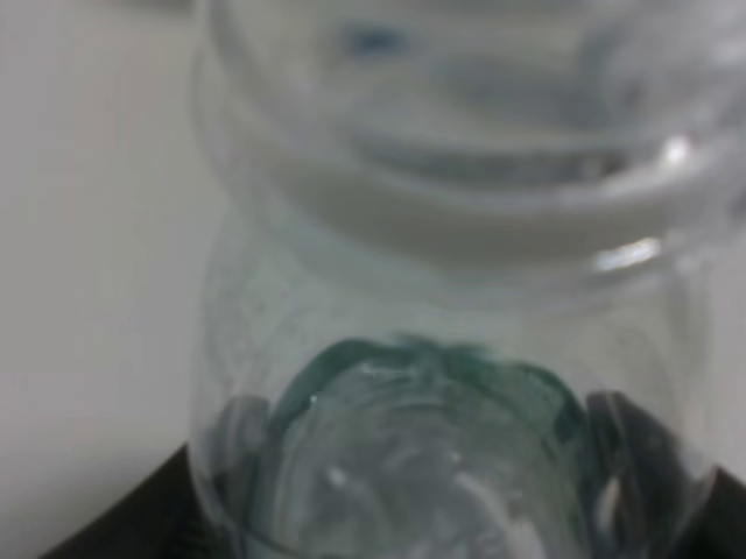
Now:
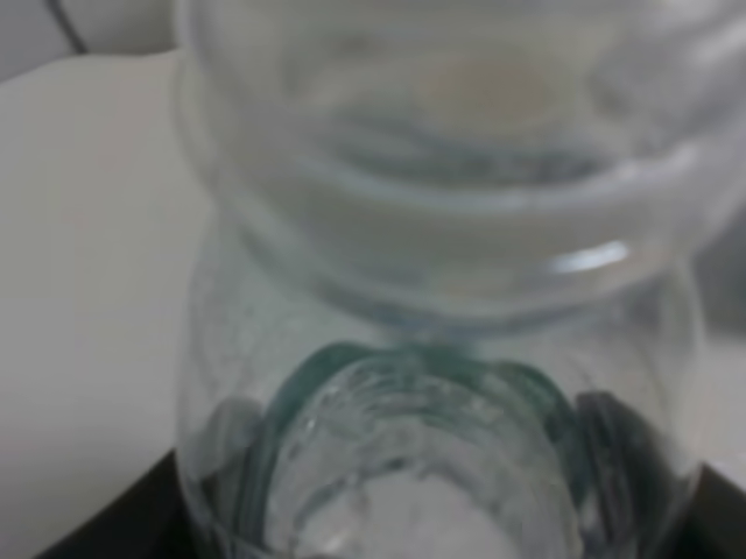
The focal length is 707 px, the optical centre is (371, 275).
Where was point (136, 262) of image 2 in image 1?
out of view
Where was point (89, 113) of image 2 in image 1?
out of view
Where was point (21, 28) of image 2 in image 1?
out of view
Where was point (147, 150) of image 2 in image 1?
out of view
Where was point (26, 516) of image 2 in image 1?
out of view
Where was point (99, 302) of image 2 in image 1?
out of view
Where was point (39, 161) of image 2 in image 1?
out of view
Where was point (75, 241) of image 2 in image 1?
out of view
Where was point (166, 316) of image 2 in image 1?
out of view
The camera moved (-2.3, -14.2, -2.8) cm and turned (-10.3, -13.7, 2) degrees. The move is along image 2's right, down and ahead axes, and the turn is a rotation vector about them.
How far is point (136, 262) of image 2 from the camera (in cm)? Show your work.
In image 1: out of view, so can't triangulate
Depth ≈ 28.1 cm
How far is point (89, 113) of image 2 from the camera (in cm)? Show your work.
In image 1: out of view, so can't triangulate
Depth ≈ 32.2 cm
